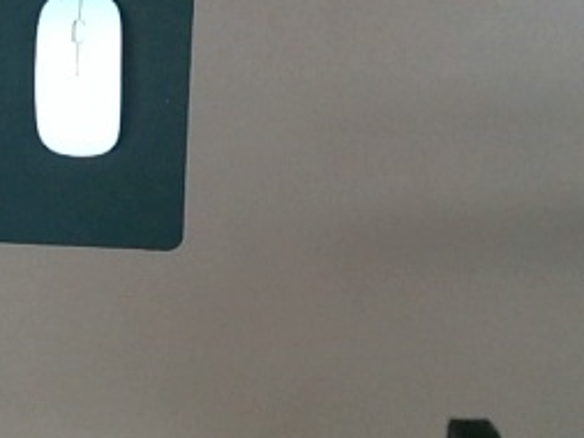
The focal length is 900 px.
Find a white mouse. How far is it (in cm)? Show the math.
Pixel: (79, 26)
Edge pixels: (35, 73), (121, 73)
Size in pixels = 121 - 35 = 86 px
Physical size: about 5.8 cm
Depth = focal length * physical size / size in pixels = 900 * 5.8 / 86 = 60.7 cm
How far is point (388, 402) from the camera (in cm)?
66.0
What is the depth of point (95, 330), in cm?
64.8
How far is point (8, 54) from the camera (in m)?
0.62
